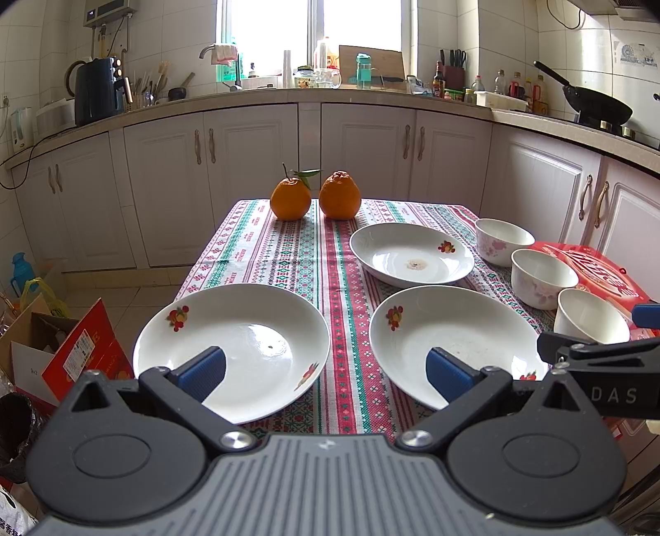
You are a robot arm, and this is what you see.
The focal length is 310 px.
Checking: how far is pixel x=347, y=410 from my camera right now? 24.0 cm
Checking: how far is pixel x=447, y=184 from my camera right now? 125.6 cm
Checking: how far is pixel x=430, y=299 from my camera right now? 33.7 cm
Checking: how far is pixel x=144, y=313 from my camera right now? 121.5 cm
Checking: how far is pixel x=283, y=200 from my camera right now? 56.3 cm
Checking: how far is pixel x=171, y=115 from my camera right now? 97.7 cm
